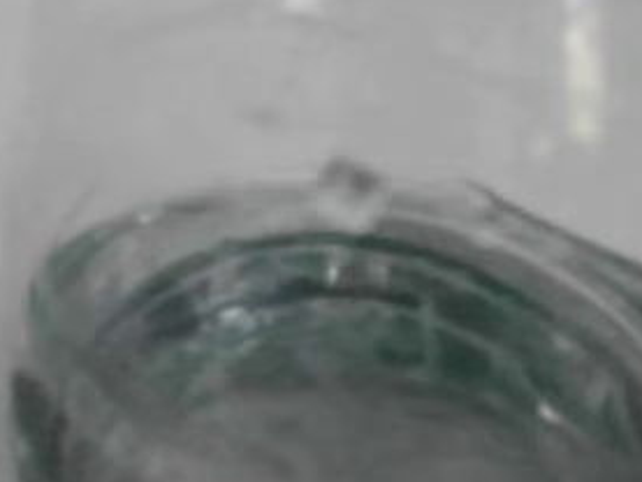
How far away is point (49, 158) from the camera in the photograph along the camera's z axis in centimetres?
27.6

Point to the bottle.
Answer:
[406,218]

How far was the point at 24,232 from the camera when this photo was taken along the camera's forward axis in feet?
0.816

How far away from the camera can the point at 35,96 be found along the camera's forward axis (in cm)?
29.9

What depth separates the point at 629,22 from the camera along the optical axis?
358 mm

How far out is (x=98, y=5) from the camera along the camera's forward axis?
0.344 metres
